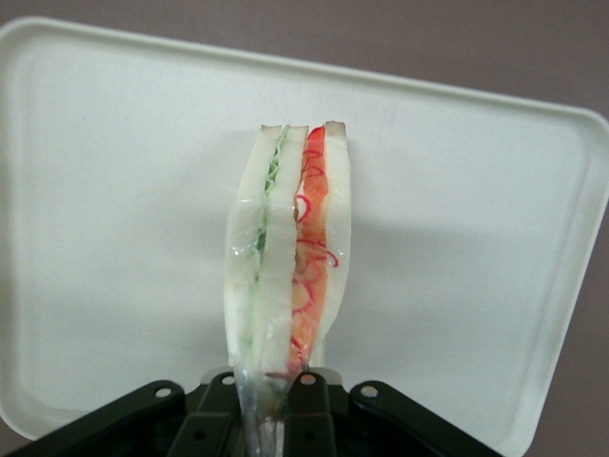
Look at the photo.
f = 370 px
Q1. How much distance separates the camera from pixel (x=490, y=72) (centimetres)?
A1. approximately 22.4 cm

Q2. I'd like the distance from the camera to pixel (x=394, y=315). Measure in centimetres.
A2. approximately 25.4 cm

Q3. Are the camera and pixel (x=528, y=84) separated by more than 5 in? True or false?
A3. true

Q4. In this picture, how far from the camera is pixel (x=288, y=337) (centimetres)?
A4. approximately 12.4 cm

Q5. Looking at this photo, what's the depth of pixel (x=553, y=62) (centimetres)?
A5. approximately 22.4 cm

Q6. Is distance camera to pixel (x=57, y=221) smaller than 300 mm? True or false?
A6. true

